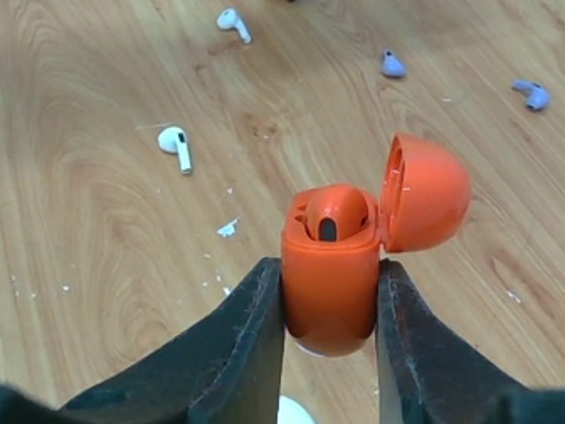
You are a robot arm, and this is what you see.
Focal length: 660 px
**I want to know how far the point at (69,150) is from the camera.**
Maybe 39.6 cm.

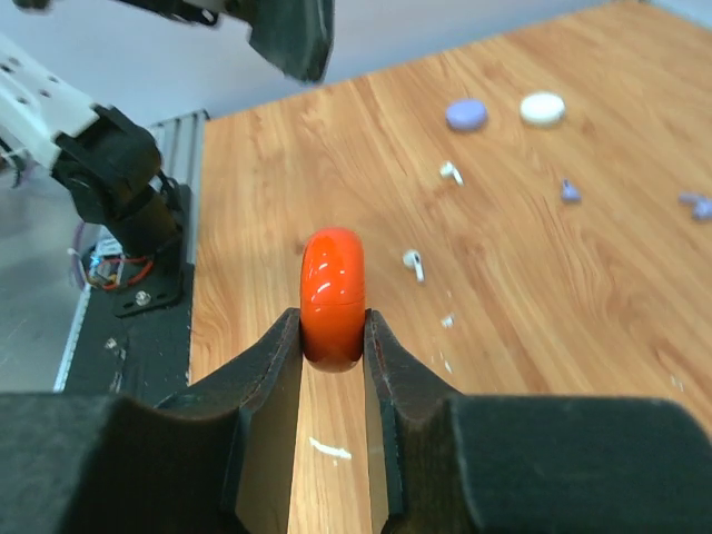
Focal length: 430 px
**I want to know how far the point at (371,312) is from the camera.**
Maybe 14.5 cm.

